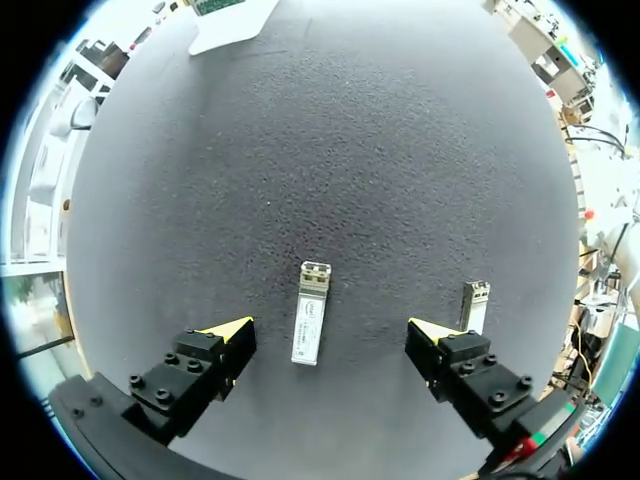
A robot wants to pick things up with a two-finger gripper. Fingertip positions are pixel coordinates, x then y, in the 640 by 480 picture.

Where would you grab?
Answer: [[276, 309], [345, 320]]

